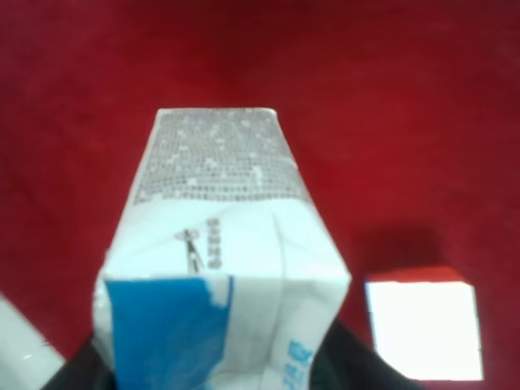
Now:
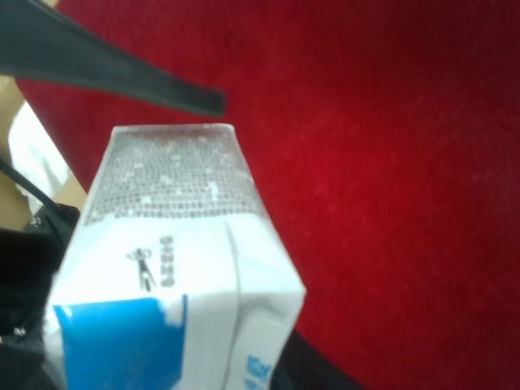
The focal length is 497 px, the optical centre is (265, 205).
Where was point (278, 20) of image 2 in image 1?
out of view
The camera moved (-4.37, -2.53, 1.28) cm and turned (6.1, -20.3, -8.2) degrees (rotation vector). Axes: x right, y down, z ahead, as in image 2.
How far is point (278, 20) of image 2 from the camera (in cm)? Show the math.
In image 1: out of view, so can't triangulate
Depth ≈ 33.8 cm
